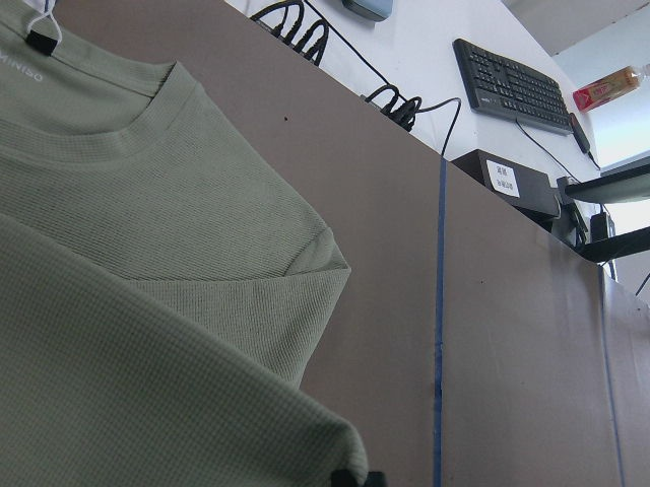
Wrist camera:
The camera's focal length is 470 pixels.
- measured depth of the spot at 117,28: 33 centimetres
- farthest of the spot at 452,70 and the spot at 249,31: The spot at 452,70
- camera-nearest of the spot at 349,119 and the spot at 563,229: The spot at 349,119
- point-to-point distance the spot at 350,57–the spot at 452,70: 29 centimetres
